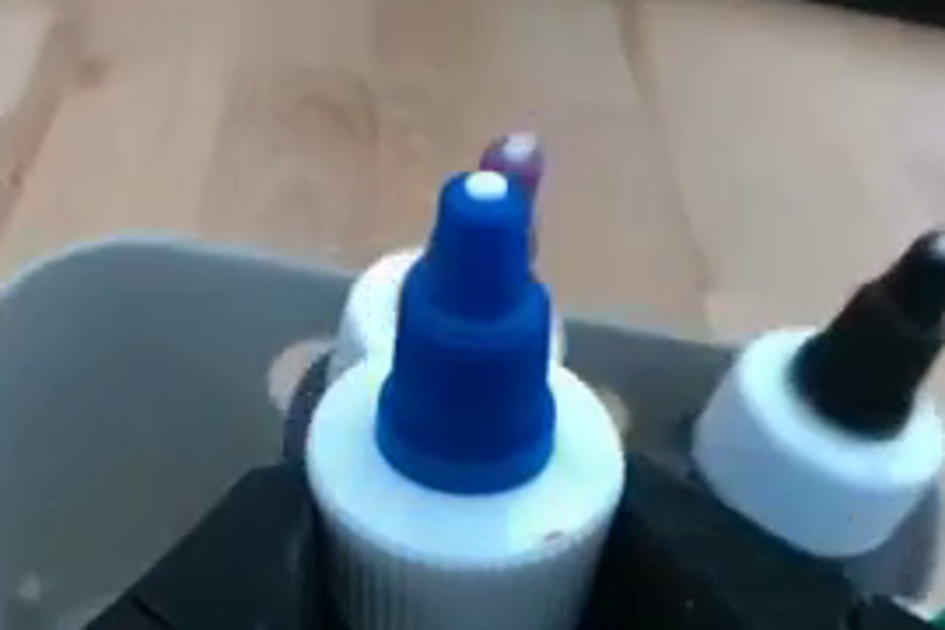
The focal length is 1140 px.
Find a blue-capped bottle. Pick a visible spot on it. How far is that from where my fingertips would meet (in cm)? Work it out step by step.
Where the fingertips would meet: pixel (455, 501), depth ≈ 10.9 cm
Blue-capped bottle: pixel (467, 470), depth ≈ 8.7 cm
Ahead = object depth - fingertip depth = 8.7 - 10.9 = -2.2 cm
Right of the fingertips ≈ -0.1 cm
Down from the fingertips ≈ -0.6 cm
Distance = sqrt(ahead^2 + right^2 + down^2) = sqrt((-2.2)^2 + (-0.1)^2 + (-0.6)^2) = 2.3 cm
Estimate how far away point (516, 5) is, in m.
0.426
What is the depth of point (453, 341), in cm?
8.3
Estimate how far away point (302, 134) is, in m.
0.338
